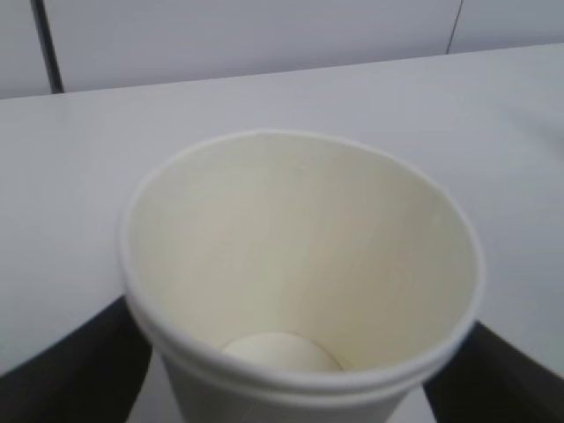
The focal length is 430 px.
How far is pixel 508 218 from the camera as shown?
0.767 ft

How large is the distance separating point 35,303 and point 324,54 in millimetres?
325

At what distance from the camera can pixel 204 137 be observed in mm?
273

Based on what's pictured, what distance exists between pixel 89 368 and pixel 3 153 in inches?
7.93

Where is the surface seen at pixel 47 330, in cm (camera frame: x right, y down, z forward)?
(-8.3, 4.7, 15.5)

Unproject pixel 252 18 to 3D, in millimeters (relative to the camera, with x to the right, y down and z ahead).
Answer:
(-24, -144, 352)

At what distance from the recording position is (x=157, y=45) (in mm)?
327

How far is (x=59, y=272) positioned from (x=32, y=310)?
19mm

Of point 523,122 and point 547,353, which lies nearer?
point 547,353

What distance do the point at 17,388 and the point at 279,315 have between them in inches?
3.54

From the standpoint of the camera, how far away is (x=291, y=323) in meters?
0.153

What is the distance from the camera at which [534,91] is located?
0.391m

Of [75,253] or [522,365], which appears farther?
[75,253]

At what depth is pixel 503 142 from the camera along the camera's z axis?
1.001ft

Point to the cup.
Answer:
[300, 291]

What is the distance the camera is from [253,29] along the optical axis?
357mm

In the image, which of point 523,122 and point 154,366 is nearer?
point 154,366

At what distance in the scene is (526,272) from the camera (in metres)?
0.201
